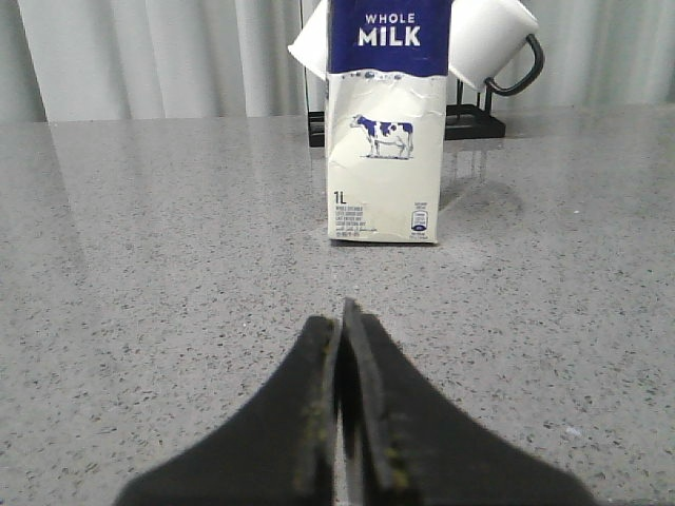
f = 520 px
Give a pixel on the milk, and its distance along the optical axis in cm. Answer 'n/a' if you can't see it.

<384, 121>, 31.3 centimeters

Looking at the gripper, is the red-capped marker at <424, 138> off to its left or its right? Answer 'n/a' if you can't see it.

n/a

